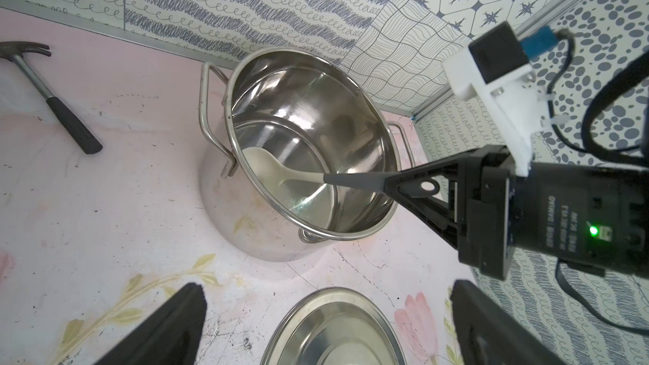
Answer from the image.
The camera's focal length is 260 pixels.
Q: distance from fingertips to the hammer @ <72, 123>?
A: 39.6 centimeters
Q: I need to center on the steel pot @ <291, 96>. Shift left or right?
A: Left
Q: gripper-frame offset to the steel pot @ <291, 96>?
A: 6.4 centimeters to the left, 4.1 centimeters down, 38.6 centimeters forward
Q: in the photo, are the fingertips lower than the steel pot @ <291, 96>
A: Yes
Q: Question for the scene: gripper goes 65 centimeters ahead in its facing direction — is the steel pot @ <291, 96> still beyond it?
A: No
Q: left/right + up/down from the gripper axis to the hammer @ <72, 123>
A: 31.5 centimeters to the left, 3.0 centimeters down
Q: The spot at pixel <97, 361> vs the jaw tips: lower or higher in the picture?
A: Lower
